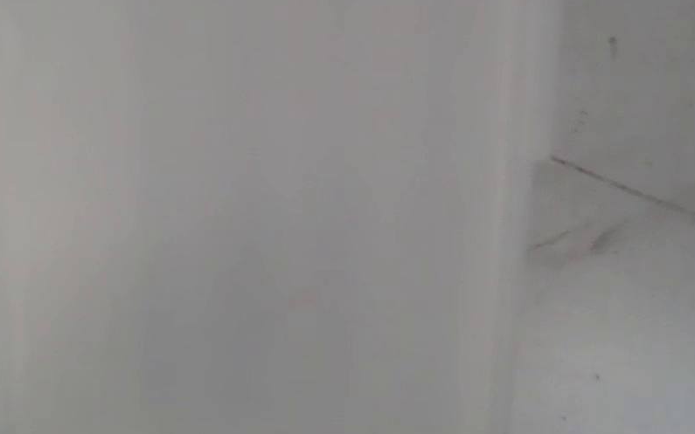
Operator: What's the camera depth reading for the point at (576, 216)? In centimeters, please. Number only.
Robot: 12.8
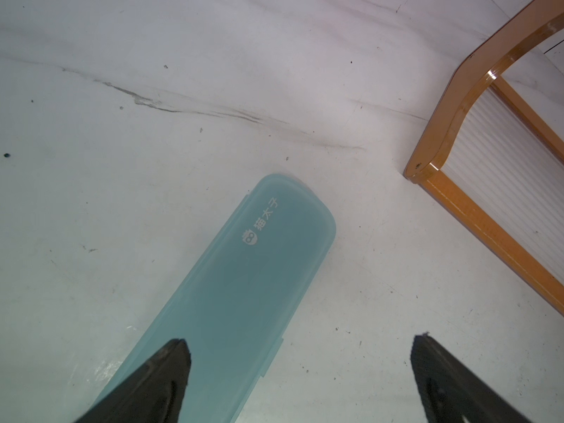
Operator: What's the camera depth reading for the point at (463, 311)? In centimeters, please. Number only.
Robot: 22.1
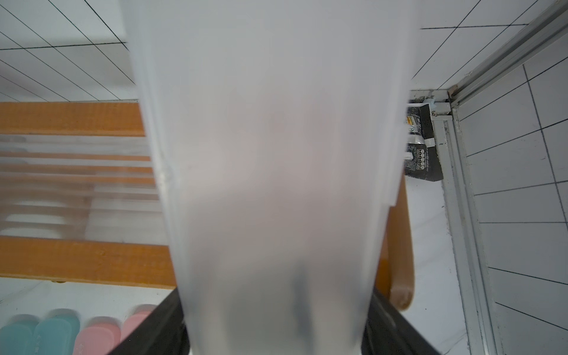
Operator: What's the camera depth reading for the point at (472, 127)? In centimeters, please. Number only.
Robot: 42.5
